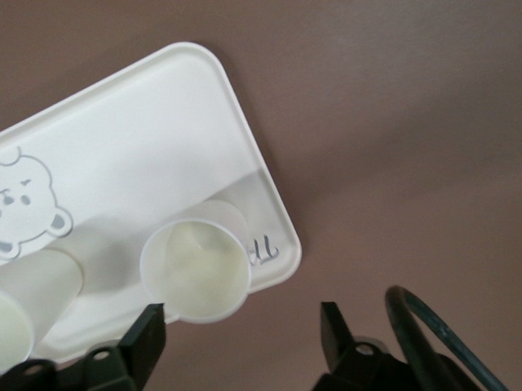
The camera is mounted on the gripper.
Is the tray @ (x=123, y=155) left or right of the robot hand?
left
How far ahead along the tool axis is the tray @ (x=123, y=155) from the TCP in inches? Leave out the unit.
4.9
From the camera's perspective on the wrist, up or down to point at the tray @ (x=123, y=155)?
up
